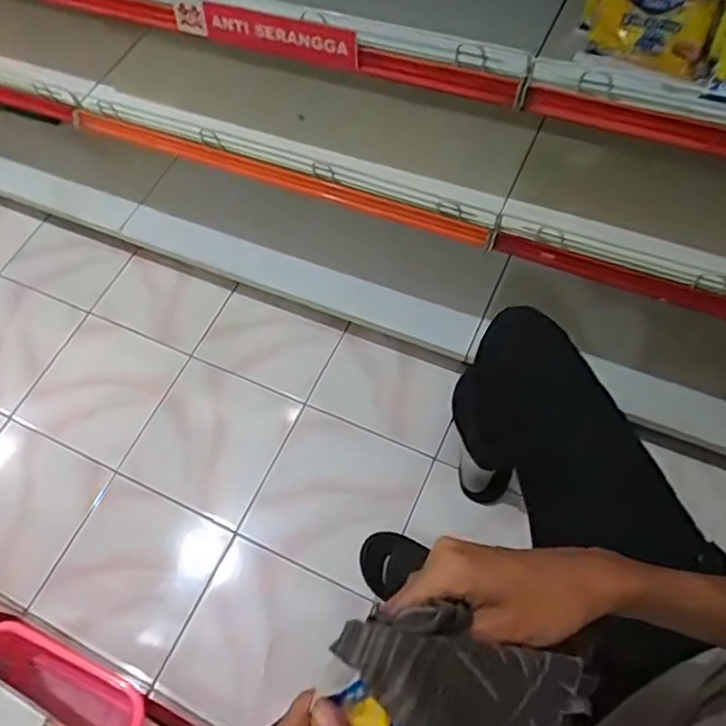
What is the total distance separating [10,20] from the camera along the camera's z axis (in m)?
1.477

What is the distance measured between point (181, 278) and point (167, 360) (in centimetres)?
20.7

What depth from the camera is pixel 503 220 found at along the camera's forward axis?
1004 mm

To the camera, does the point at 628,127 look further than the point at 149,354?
No

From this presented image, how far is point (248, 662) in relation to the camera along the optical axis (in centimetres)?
114.6

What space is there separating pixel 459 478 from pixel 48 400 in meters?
0.930

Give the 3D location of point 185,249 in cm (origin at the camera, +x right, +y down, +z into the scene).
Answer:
(-39.7, -25.4, 144.4)

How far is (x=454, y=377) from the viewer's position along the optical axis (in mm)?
1360

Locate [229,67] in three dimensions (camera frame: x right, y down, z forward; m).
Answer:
(-0.276, -0.609, 1.322)

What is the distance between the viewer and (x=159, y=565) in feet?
4.103

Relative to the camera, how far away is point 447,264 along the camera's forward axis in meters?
1.261

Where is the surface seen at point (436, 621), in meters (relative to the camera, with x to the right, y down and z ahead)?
(0.043, 0.151, 0.392)

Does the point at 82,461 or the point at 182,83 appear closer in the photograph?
the point at 82,461

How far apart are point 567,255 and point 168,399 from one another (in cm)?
87.8

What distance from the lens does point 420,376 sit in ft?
4.513

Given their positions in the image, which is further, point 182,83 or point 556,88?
point 182,83

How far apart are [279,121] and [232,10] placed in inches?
17.79

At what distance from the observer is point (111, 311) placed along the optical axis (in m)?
1.490

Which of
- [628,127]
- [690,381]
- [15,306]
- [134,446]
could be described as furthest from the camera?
[15,306]

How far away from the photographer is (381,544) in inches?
46.25

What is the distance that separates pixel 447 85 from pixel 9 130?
1400mm

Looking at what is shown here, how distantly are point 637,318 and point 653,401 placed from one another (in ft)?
0.502

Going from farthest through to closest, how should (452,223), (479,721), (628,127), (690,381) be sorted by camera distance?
1. (690,381)
2. (452,223)
3. (628,127)
4. (479,721)
